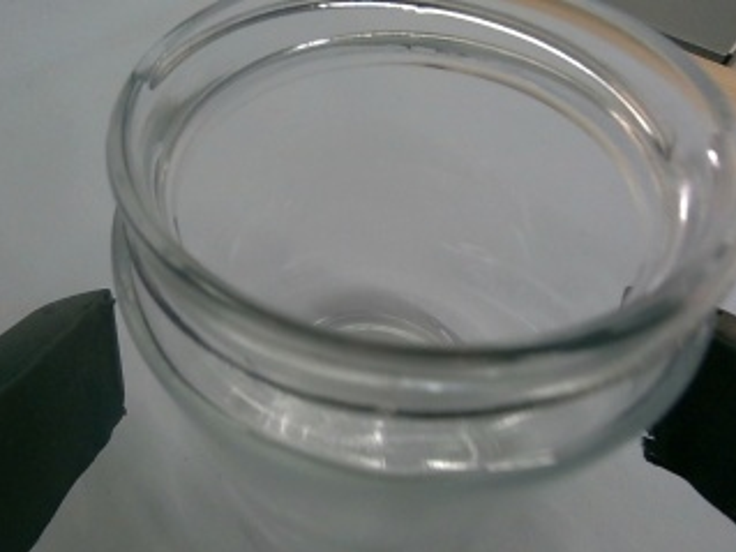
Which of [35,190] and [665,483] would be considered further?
[35,190]

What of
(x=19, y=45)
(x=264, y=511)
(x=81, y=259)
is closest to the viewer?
(x=264, y=511)

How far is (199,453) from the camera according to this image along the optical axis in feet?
0.433

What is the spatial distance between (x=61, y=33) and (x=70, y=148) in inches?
4.03

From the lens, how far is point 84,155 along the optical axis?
0.679 ft

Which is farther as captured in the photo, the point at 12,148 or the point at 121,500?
the point at 12,148

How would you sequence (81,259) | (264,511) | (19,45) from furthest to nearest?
(19,45), (81,259), (264,511)

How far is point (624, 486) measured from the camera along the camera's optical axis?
0.140m

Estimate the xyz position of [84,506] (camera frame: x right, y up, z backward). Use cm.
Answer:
(-7.5, -6.1, -12.6)

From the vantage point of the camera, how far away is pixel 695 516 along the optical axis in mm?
137

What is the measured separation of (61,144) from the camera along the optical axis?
0.210 metres

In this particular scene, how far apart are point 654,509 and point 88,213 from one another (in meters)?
0.209

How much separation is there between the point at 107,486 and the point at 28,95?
0.656 ft

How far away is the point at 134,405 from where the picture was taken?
0.140 metres

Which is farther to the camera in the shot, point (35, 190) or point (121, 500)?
point (35, 190)

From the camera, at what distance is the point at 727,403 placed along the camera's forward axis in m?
0.075

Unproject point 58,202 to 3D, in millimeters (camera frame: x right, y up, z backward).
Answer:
(-124, 30, -191)

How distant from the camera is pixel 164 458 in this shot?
0.135 metres

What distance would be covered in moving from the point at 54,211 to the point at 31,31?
5.81 inches

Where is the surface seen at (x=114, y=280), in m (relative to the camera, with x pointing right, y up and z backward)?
(-0.089, -0.002, -0.169)

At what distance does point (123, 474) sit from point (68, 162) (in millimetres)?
141

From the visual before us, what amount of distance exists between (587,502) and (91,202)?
19.8cm

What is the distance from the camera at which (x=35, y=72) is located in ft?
0.787
